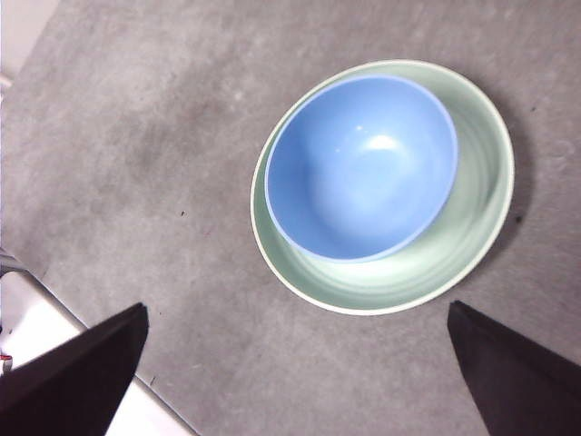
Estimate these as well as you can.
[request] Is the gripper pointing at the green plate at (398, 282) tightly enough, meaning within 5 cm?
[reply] No
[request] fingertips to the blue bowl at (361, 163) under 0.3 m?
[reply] Yes
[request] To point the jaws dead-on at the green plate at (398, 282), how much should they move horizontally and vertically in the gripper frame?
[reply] Right: 2.8 in, down: 3.1 in
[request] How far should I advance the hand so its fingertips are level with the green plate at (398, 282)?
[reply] Roughly 6.1 in
